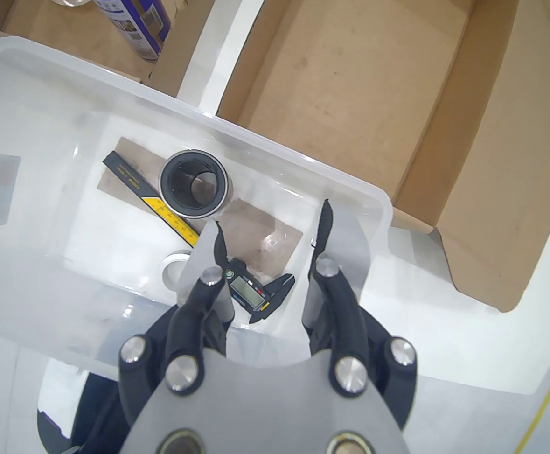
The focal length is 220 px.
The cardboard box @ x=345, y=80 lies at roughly 0.23 metres from the camera.
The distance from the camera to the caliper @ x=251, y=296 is 0.24 metres.
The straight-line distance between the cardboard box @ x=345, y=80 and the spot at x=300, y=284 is 0.23 metres.
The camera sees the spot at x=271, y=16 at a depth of 0.18 metres.
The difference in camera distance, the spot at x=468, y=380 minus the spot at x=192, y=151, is 0.16 metres.
